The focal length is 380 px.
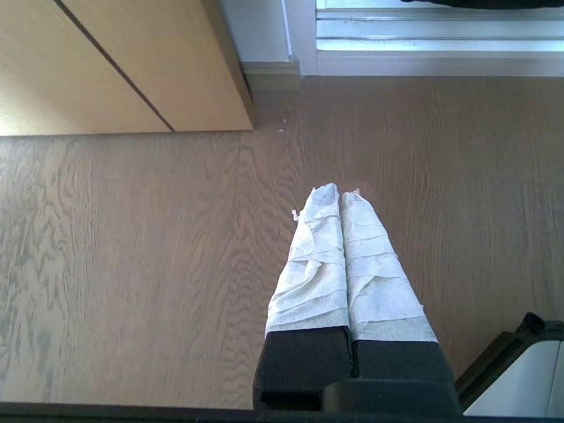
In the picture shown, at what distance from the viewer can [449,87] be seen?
74.1 centimetres

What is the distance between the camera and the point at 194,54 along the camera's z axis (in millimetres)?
508

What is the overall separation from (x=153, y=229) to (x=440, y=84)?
2.040 feet

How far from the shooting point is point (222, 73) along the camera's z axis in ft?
1.803

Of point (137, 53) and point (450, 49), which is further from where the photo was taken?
point (450, 49)

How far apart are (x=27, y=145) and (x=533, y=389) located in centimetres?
92.8

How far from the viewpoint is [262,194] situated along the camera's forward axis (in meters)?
0.722

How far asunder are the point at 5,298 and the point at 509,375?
820 millimetres

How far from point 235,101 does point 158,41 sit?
0.549 ft

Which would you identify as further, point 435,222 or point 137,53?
point 435,222

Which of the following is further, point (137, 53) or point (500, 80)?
point (500, 80)

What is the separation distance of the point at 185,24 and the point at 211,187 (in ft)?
1.082

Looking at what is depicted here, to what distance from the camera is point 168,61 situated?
524 mm

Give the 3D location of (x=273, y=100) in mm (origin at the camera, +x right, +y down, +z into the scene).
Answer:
(-16, -221, 766)

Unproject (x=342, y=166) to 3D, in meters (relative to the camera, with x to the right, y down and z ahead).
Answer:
(0.114, -0.085, 0.722)

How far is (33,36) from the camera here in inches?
18.94

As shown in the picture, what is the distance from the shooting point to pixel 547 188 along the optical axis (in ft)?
2.227

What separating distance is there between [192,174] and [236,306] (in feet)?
0.862

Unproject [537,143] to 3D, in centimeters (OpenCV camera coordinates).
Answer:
(48.3, -13.0, 70.0)

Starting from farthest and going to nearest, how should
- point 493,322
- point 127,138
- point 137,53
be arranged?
1. point 127,138
2. point 493,322
3. point 137,53

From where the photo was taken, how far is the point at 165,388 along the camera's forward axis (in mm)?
658

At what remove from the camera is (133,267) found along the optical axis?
2.335 ft

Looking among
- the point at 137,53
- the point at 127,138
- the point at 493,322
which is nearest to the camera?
the point at 137,53
